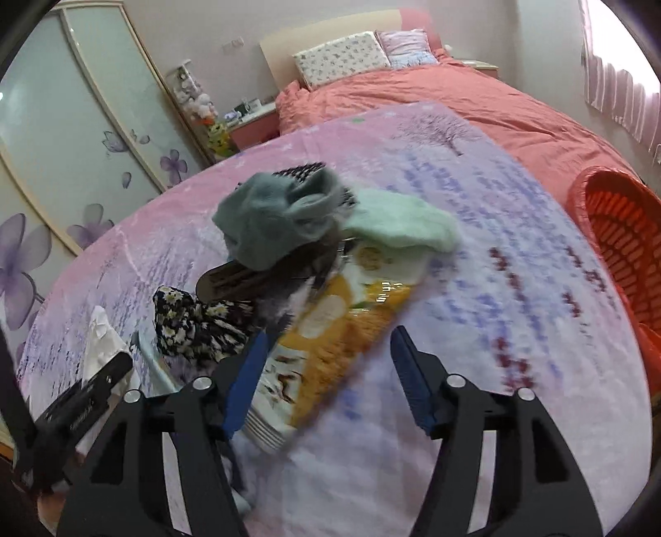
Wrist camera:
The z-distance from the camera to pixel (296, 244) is 0.132m.
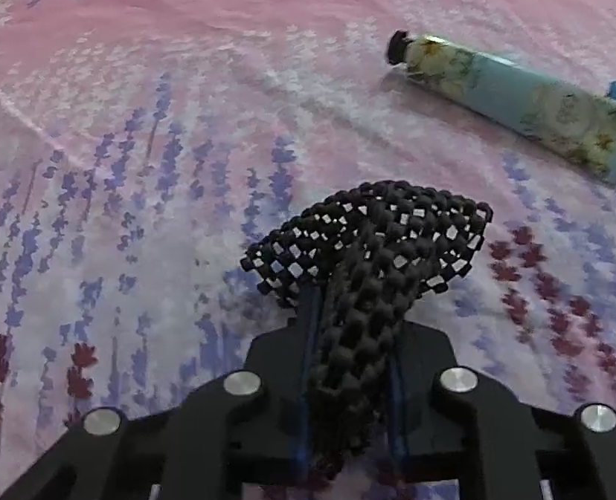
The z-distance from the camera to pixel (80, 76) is 0.216m.
